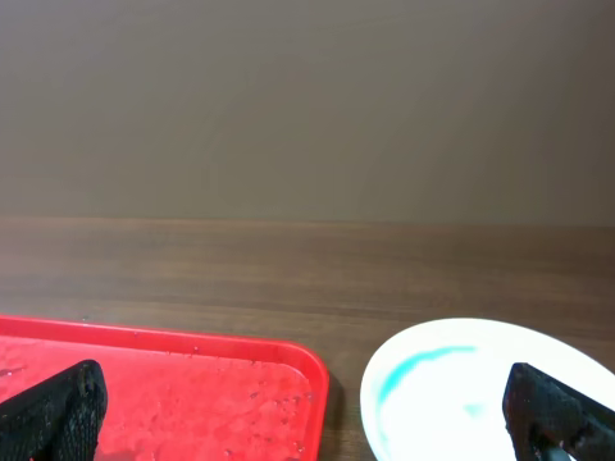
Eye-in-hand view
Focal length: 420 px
Prompt: What's the camera depth reading for point [329, 387]?
Response: 339 millimetres

Prompt: Tell me: point [336, 383] or point [158, 229], which is nearer the camera?
Response: point [336, 383]

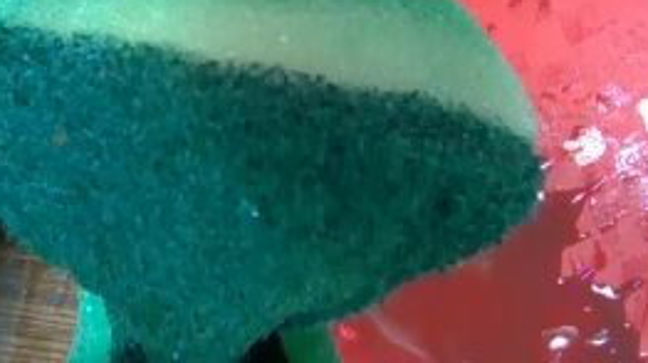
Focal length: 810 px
Prompt: What's the camera depth reading for point [226, 287]?
Response: 74 millimetres

Prompt: Tell me: point [389, 233] or point [431, 287], which is nearer the camera?
Response: point [389, 233]

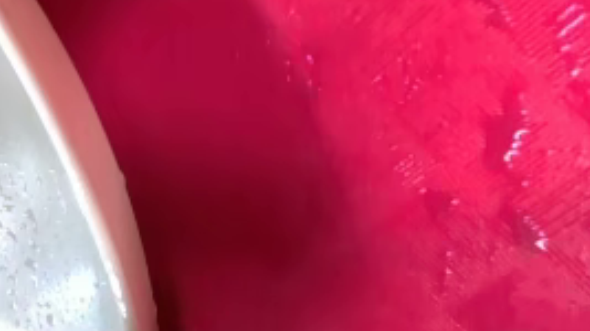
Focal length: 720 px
Prompt: What's the camera depth reading for point [155, 71]?
Response: 84 millimetres

